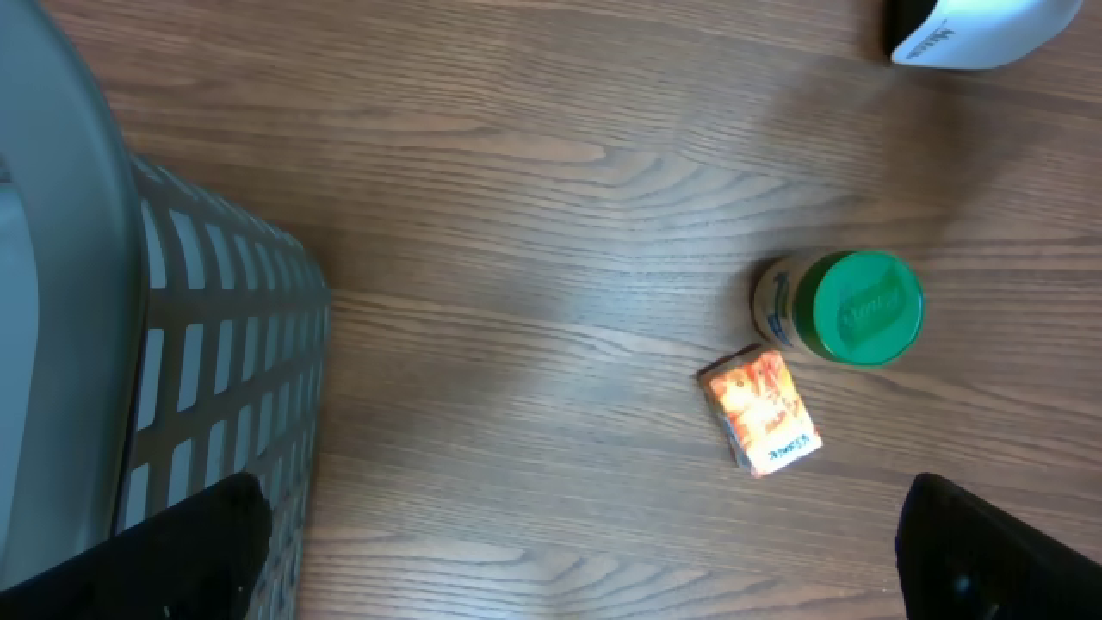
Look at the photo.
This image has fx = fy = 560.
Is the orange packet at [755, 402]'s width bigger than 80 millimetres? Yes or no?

no

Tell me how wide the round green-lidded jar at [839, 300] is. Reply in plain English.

61 millimetres wide.

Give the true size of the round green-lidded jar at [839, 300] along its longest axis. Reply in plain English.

About 99 millimetres.

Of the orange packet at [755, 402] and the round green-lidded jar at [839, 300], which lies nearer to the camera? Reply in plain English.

The round green-lidded jar, I think.

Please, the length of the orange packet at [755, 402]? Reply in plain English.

Best guess, 80 millimetres.

